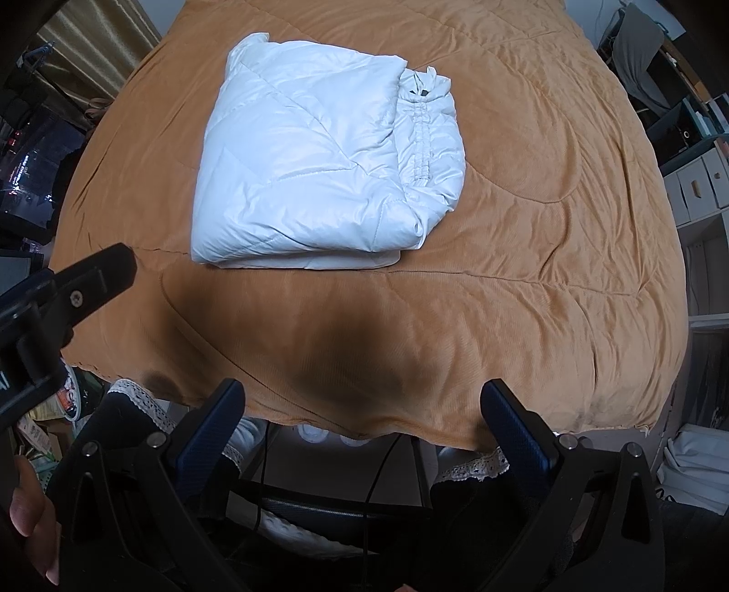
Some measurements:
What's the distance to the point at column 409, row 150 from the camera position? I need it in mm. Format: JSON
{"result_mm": 257}
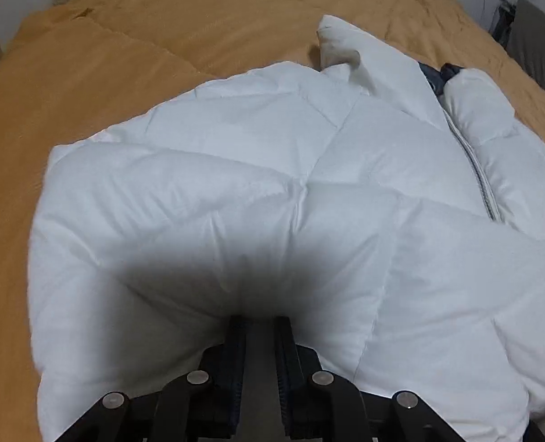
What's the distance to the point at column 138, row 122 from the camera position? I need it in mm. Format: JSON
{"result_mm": 128}
